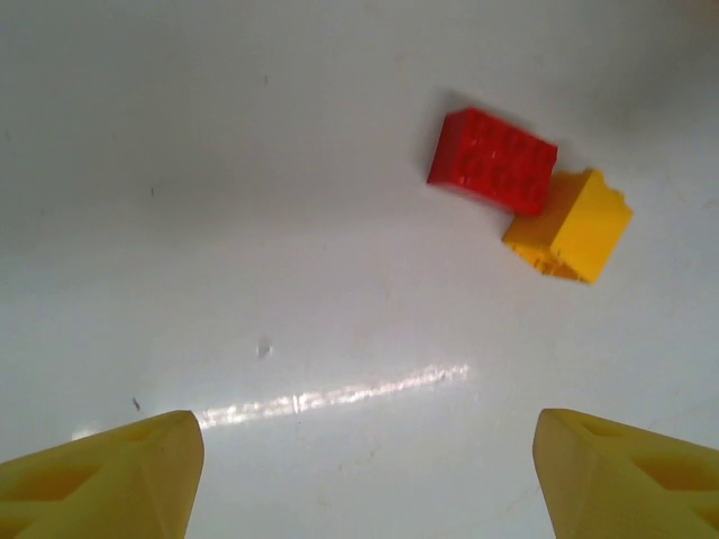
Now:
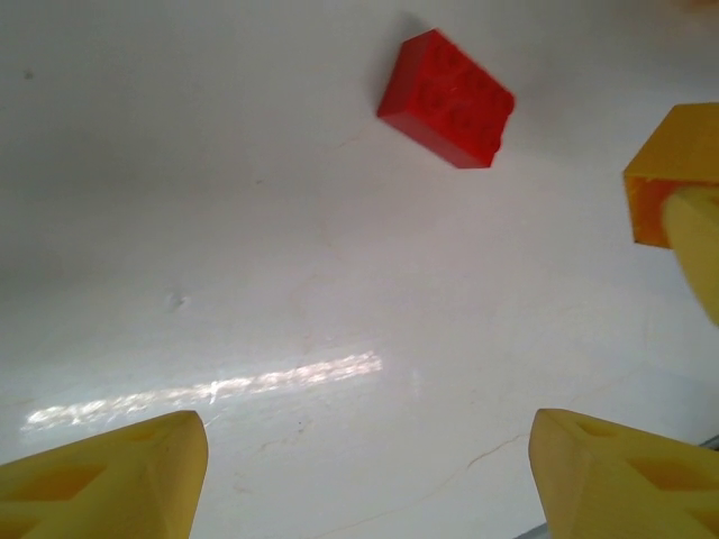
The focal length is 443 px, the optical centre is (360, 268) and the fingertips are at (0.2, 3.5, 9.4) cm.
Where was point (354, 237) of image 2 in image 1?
[411, 288]
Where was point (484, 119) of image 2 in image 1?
[527, 174]
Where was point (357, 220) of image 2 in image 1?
[413, 273]
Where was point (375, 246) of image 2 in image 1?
[431, 294]
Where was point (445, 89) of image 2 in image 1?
[485, 155]
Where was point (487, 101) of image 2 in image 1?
[527, 158]
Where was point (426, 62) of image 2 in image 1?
[466, 135]
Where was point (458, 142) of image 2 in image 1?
[503, 199]
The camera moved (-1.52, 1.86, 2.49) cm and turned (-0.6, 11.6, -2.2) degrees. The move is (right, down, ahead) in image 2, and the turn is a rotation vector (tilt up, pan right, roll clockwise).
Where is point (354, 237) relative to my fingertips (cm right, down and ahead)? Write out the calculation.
In image 1: (411, 288)
Lens distortion: small
With the camera's turn undone = (411, 288) rotated by (0.6, -11.6, 2.2) degrees = (320, 284)
Parallax in y = 284 - 237 = 47 px
Pixels from centre = 284 - 268 = 16 px
Depth = (focal length × move down - pixels from centre × move ahead) / parallax = (443 × 1.86 - 16 × 2.49) / 47 = (823.98 - 39.84) / 47 = 784.14 / 47 = 16.7 cm
Right of the camera = (x - centre x) × depth / focal length = (354 - 360) × 16.7 / 443 = -0.2 cm
Down from the camera = (y - centre y) × depth / focal length = (237 - 268) × 16.7 / 443 = -1.2 cm
Offset = (right, down, depth) - fingertips = (-0.2, -1.2, 16.7) - (0.2, 3.5, 9.4) = (-0.4, -4.7, 7.3) cm
Would closing now pinch that exact spot? no
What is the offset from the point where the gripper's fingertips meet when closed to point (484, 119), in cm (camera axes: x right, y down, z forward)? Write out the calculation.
In image 1: (527, 174)
Lens distortion: small
With the camera's turn undone = (527, 174) rotated by (0.6, -11.6, 2.2) degrees = (434, 179)
Parallax in y = 179 - 119 = 60 px
Pixels from centre = 179 - 268 = -89 px
Depth = (focal length × move down - pixels from centre × move ahead) / parallax = (443 × 1.86 - (-89) × 2.49) / 60 = (823.98 - (-221.61)) / 60 = 1045.59 / 60 = 17.4 cm
Right of the camera = (x - centre x) × depth / focal length = (484 - 360) × 17.4 / 443 = 4.9 cm
Down from the camera = (y - centre y) × depth / focal length = (119 - 268) × 17.4 / 443 = -5.9 cm
Offset = (right, down, depth) - fingertips = (4.9, -5.9, 17.4) - (0.2, 3.5, 9.4) = (4.7, -9.4, 8.0) cm
Would closing now pinch that exact spot? no
